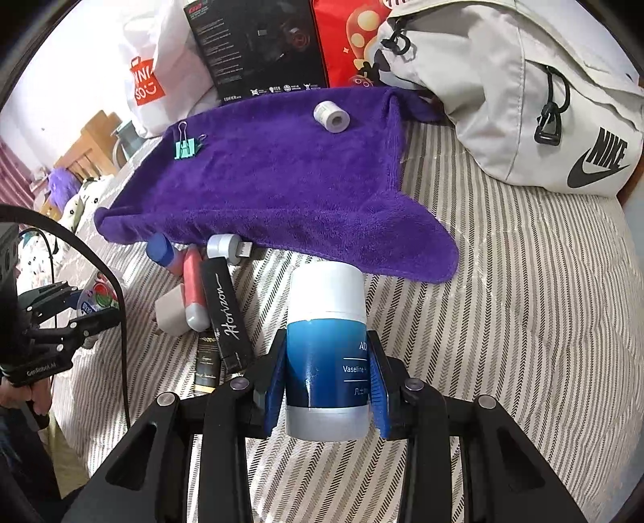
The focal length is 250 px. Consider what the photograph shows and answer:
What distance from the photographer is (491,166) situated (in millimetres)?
175

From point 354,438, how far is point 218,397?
55 millimetres

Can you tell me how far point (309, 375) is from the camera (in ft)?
0.291

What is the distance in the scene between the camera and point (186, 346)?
0.516ft

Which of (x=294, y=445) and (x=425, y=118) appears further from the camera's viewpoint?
(x=425, y=118)

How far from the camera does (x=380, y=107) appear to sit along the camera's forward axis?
0.221 metres

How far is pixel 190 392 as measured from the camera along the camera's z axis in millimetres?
140

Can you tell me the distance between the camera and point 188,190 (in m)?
0.238

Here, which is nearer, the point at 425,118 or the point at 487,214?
the point at 487,214

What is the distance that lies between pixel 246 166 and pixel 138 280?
0.539 ft

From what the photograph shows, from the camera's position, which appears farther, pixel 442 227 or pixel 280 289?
pixel 280 289

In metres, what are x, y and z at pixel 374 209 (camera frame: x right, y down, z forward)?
(0.027, -0.037, 0.137)

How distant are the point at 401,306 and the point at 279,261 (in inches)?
3.56

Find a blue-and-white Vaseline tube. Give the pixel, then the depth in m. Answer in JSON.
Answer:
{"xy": [326, 354], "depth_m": 0.090}

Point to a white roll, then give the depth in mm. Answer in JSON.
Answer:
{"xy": [331, 116], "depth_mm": 216}

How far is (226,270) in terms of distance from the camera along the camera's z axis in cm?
16.0

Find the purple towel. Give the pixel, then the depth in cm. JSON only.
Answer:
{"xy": [282, 181], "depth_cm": 21.0}

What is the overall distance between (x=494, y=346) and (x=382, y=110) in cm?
24.5

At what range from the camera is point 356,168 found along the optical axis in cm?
20.3

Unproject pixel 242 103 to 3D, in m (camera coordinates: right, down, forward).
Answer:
(-0.115, -0.231, 0.263)
